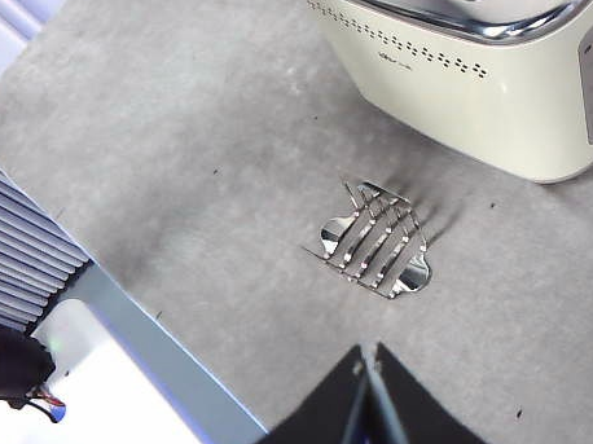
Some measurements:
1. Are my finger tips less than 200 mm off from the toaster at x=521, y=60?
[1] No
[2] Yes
[1]
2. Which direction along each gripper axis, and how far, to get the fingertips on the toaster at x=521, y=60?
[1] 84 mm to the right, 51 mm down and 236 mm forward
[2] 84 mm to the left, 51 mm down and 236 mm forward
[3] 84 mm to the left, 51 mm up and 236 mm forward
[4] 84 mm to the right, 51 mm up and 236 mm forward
[4]
